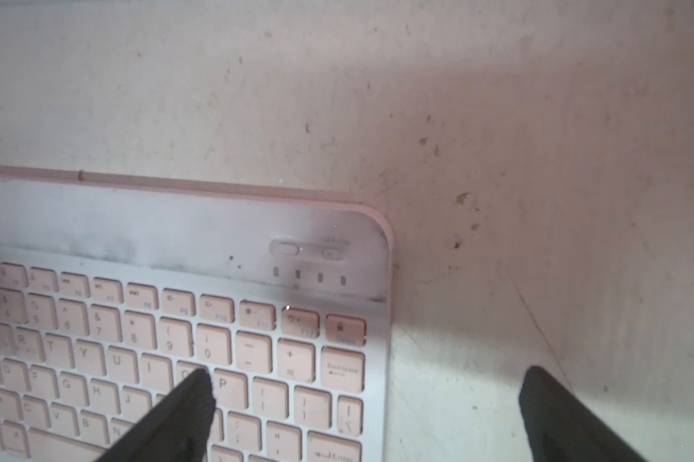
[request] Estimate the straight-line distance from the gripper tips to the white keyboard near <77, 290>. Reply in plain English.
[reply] Distance from the claw tips to the white keyboard near <77, 290> is estimated at 13.6 centimetres.
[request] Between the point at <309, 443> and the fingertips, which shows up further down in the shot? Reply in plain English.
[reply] In the shot, the point at <309, 443> appears further down.
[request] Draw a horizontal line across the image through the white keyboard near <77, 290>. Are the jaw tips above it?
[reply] No.
